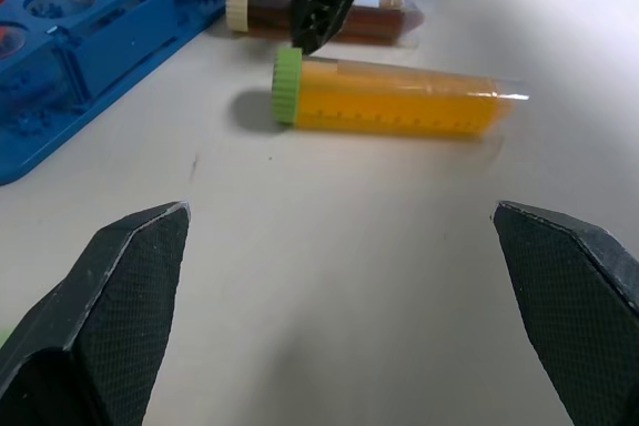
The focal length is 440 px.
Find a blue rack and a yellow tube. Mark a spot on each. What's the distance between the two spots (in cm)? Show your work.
Blue rack: pixel (83, 24), depth ≈ 18.6 cm
Yellow tube: pixel (317, 93), depth ≈ 19.4 cm
Difference in the image plane ≈ 10.4 cm
Depth difference = 19.4 - 18.6 = 0.8 cm
Straight-line distance = sqrt(difference in the image plane^2 + depth difference^2) = sqrt(10.4^2 + 0.8^2) = 10.4 cm
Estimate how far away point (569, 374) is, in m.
0.073
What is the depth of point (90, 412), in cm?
6.0
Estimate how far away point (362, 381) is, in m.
0.134
